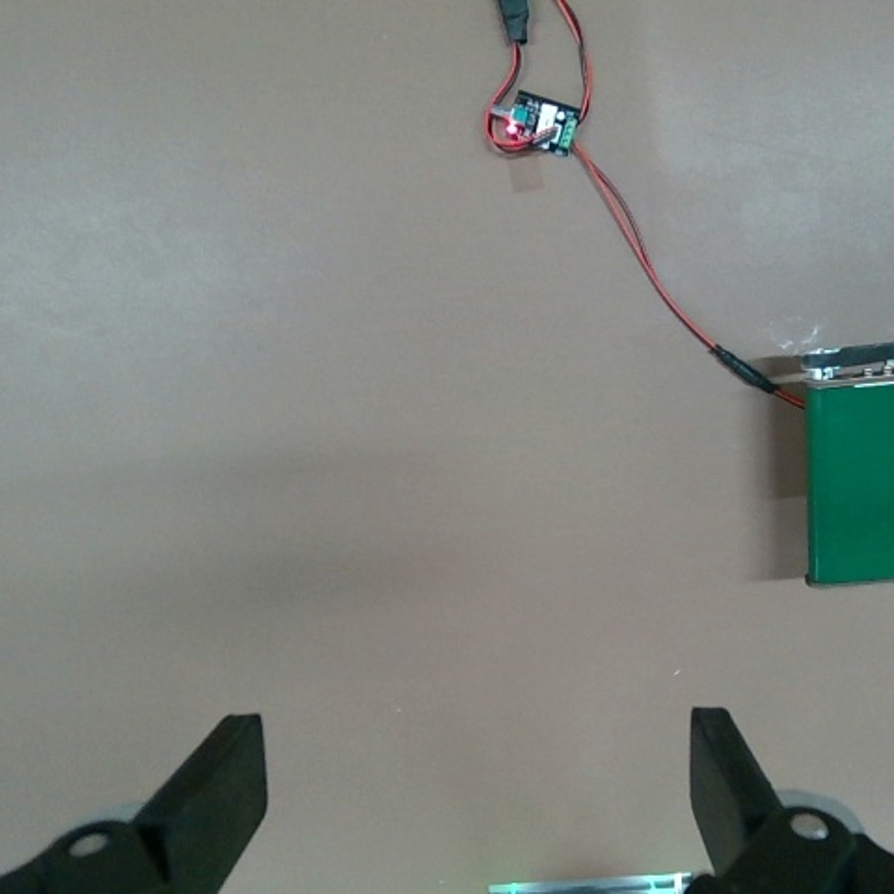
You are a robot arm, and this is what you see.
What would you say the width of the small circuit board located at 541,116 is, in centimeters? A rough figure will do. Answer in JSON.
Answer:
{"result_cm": 3}
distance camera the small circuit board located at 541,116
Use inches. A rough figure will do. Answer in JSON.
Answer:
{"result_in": 21}
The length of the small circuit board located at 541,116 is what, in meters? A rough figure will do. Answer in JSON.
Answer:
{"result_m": 0.05}
